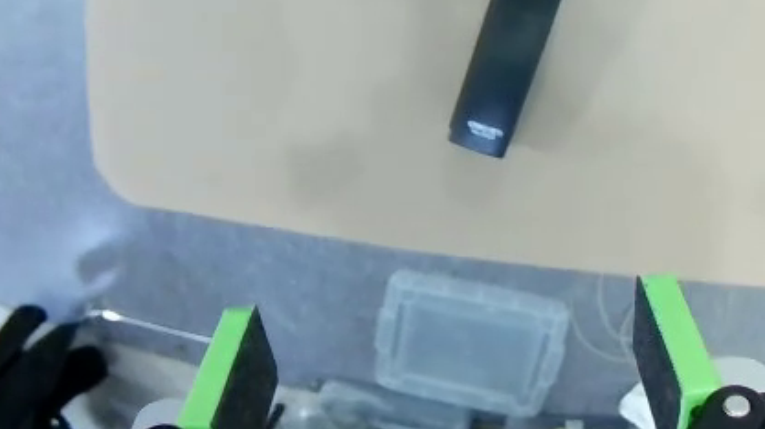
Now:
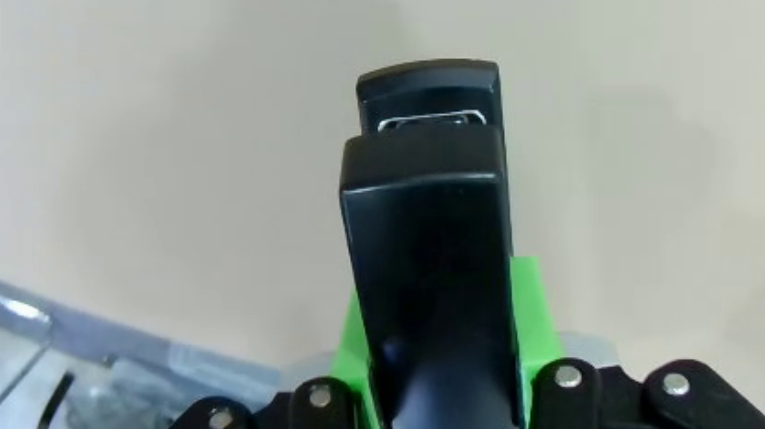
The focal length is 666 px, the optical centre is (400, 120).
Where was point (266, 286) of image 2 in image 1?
[415, 168]
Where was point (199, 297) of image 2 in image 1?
[358, 190]
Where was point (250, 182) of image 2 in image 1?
[386, 72]
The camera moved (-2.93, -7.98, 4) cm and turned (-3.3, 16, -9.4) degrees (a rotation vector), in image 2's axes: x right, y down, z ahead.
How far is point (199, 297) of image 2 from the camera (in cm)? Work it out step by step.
In image 1: (358, 190)
Lens distortion: too large to triangulate
Depth by eye ≈ 30.4 cm
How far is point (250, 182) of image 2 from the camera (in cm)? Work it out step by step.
In image 1: (386, 72)
Lens distortion: small
Without the rotation = (386, 72) rotated by (3.3, -16, 9.4) degrees = (206, 13)
Parallax in y = 13 − 182 = -169 px
Pixels from centre = 13 − 120 = -107 px
Depth = (focal length × move down − pixels from centre × move ahead) ÷ parallax = (666 × (-7.98) − (-107) × 4) ÷ (-169) = (-5314.68 − (-428)) ÷ (-169) = -4886.68 ÷ (-169) = 28.9 cm
